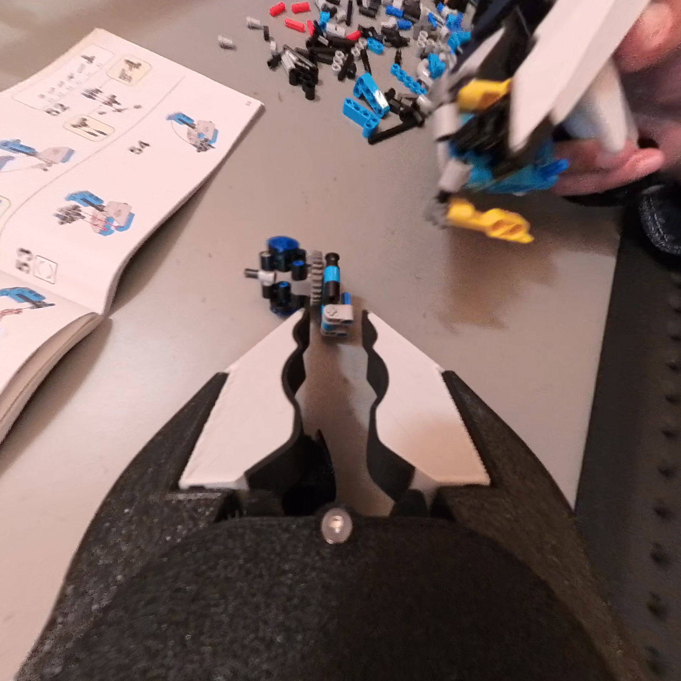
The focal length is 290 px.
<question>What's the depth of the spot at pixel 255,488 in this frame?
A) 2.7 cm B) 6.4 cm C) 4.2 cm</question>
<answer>B</answer>
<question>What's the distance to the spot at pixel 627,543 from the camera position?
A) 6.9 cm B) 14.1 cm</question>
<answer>B</answer>
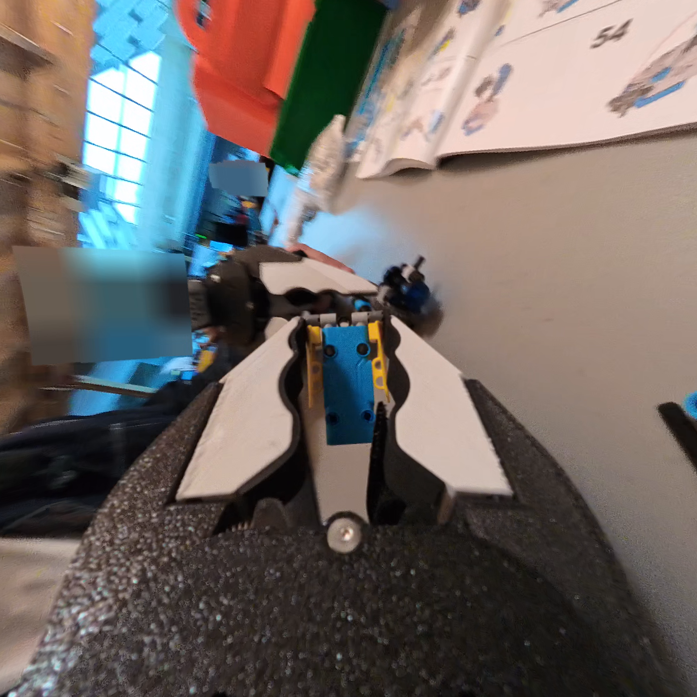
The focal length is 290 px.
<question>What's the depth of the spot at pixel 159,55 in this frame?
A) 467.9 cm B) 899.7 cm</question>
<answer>A</answer>
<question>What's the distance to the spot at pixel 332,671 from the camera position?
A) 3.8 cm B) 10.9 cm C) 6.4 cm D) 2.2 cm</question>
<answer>A</answer>
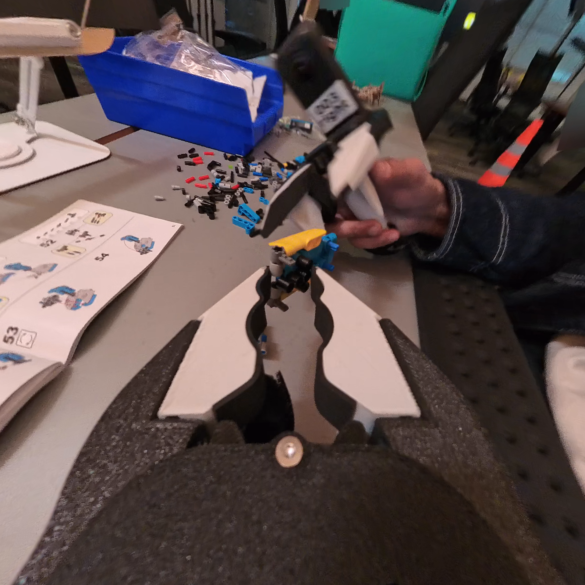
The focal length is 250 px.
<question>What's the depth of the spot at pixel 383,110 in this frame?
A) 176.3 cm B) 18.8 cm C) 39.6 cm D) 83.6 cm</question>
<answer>B</answer>
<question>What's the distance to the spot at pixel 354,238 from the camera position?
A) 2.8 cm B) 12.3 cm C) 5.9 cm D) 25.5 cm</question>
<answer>D</answer>
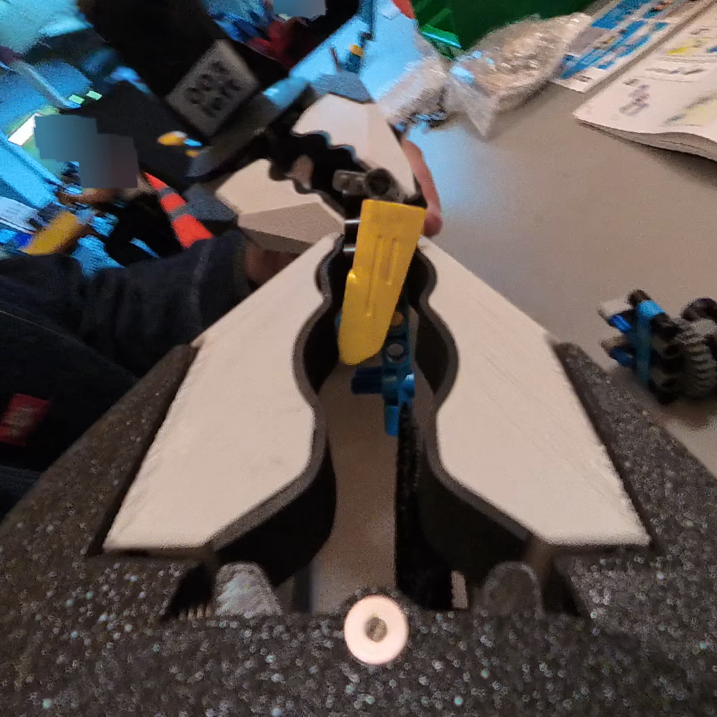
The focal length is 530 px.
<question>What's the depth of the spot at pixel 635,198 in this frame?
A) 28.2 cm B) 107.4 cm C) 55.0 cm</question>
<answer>A</answer>
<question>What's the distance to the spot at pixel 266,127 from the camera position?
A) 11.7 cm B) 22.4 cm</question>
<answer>B</answer>
